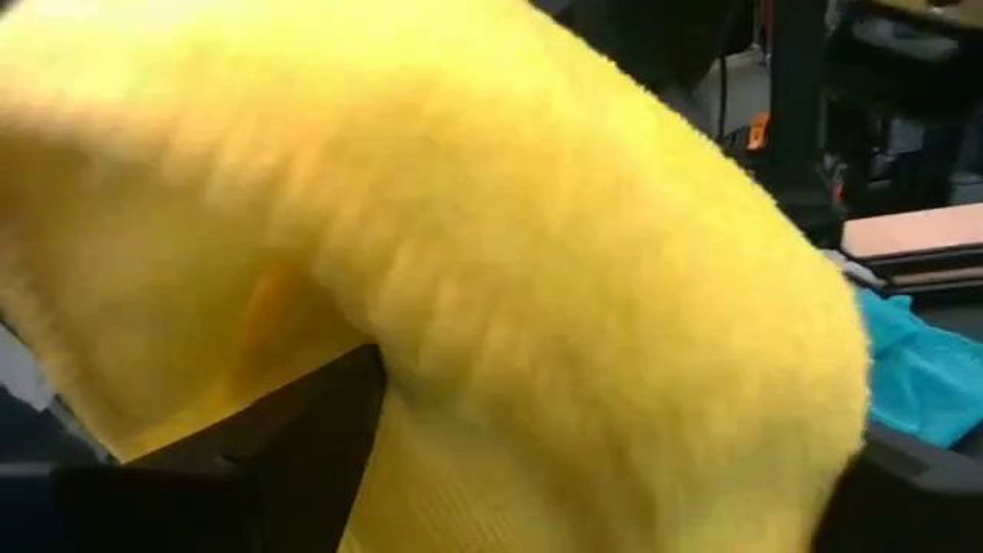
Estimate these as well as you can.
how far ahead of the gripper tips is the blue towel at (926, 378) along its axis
The blue towel at (926, 378): 9.8 in.
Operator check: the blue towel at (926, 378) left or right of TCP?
Right, as far as I can tell.
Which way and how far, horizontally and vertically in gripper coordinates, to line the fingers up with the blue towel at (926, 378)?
You'd move 13.3 in right and 6.2 in down.
